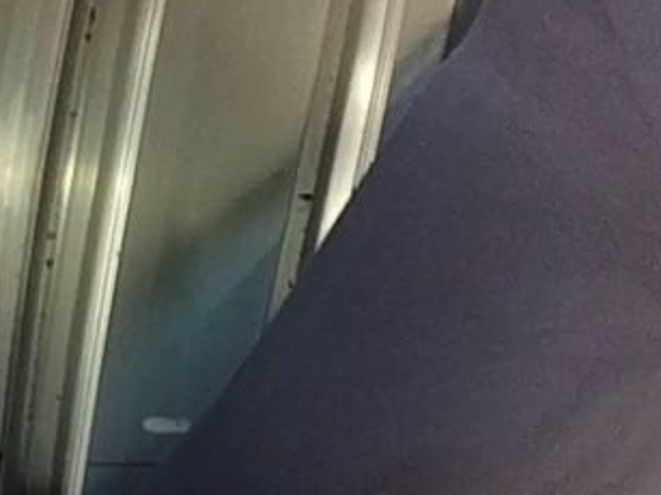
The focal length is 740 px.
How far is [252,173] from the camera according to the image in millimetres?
85

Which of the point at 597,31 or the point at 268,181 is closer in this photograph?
the point at 268,181

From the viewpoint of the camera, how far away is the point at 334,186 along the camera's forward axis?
93 mm

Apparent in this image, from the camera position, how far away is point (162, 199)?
80 mm

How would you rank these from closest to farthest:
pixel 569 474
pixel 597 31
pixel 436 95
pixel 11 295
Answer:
pixel 11 295
pixel 436 95
pixel 597 31
pixel 569 474

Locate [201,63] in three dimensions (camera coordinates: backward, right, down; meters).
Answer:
(-0.078, -0.014, -0.020)

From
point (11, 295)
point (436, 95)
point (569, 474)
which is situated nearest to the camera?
point (11, 295)

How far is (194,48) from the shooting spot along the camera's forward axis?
77 mm

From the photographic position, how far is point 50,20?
0.225ft

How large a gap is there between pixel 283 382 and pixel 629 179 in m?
0.08

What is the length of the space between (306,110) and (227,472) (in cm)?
4.8

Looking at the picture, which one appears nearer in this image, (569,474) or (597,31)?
(597,31)

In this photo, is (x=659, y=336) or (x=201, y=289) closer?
(x=201, y=289)

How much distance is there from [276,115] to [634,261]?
0.294 ft

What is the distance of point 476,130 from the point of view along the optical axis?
111 millimetres

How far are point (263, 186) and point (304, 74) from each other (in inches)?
0.56

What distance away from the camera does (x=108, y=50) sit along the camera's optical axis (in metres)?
0.07

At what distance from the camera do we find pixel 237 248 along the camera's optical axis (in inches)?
3.41

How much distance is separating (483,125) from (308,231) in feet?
0.12

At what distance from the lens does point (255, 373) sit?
0.308ft

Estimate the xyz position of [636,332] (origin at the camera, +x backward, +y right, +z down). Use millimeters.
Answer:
(-148, 65, 17)

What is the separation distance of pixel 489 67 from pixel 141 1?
0.06m

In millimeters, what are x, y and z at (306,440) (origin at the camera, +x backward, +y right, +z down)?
(-103, -3, 27)
